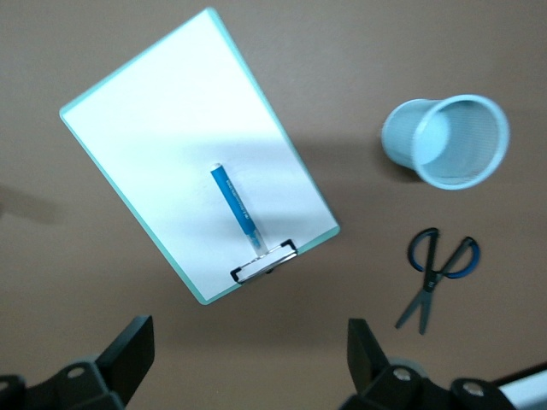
Q1. Order the surface at <208, 274> and the surface at <104, 28> by distance to the camera: which is closest?
A1. surface at <104, 28>

Q2. For this image, determine the depth of the surface at <391, 196>. (in centimeters)
A2. 42.7

Q3. Find the depth of the surface at <264, 61>. (in centimeters)
A3. 38.1

